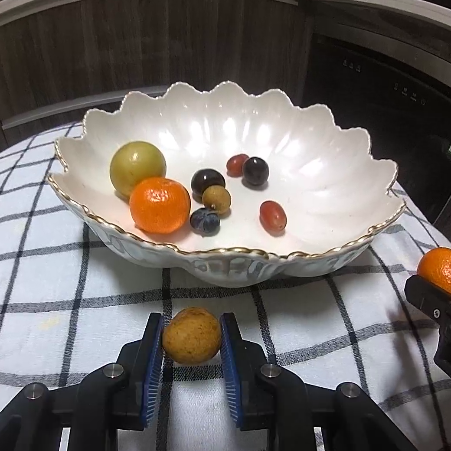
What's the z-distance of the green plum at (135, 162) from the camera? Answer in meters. 0.190
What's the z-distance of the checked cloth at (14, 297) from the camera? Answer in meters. 0.163
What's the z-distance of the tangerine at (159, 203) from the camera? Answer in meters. 0.172
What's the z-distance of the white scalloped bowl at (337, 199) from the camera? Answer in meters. 0.210
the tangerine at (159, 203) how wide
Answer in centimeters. 4.2
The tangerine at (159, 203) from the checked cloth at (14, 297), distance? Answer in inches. 5.0
